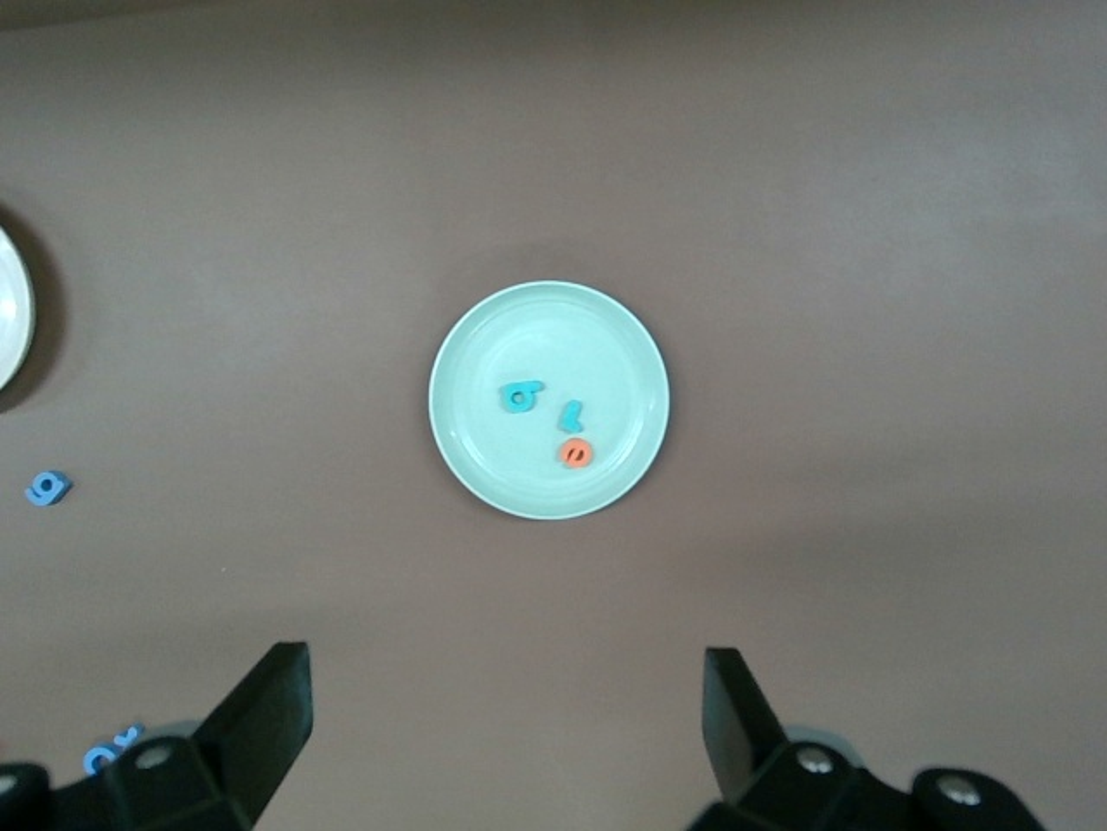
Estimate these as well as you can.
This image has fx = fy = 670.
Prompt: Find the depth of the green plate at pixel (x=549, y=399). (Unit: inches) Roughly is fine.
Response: about 23 in

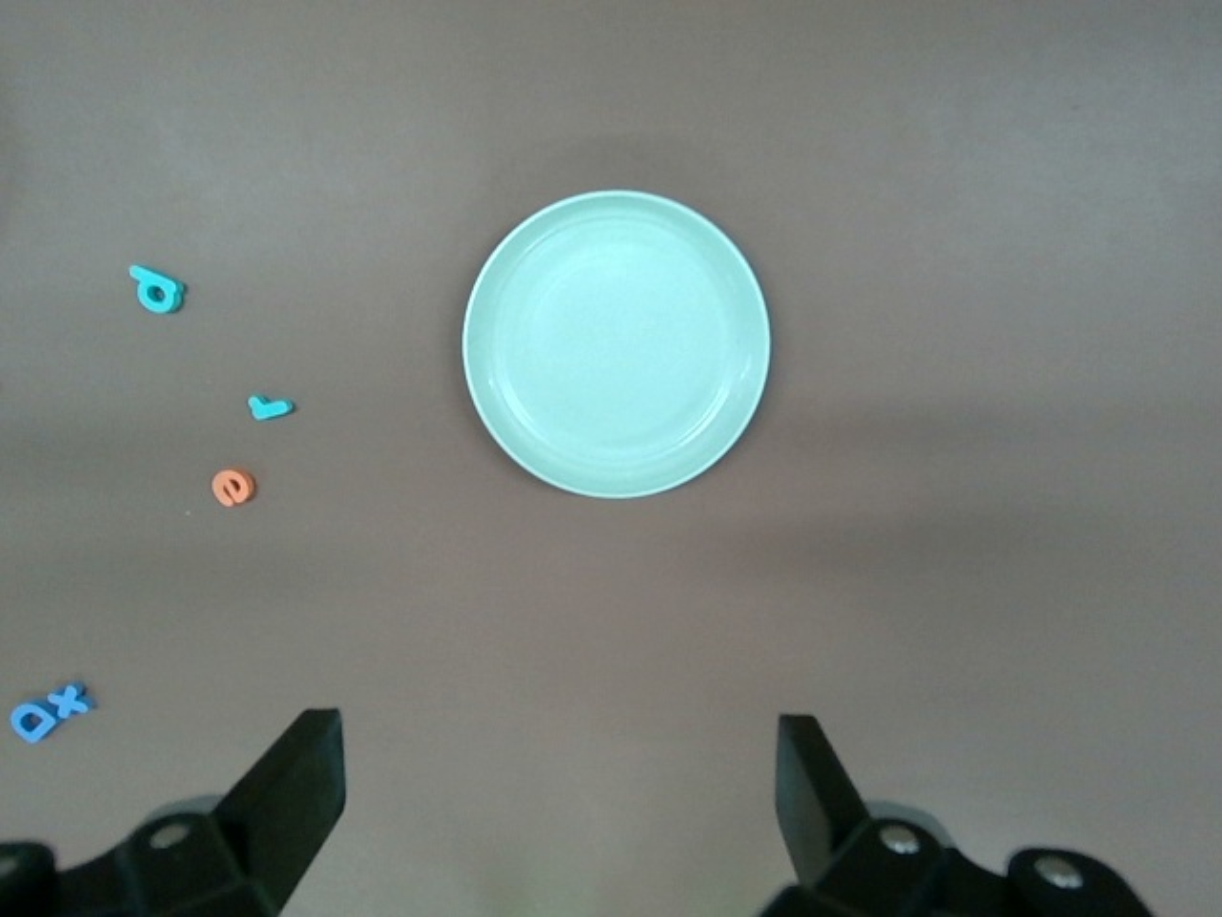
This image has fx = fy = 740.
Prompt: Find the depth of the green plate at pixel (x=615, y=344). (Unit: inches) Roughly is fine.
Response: about 20 in

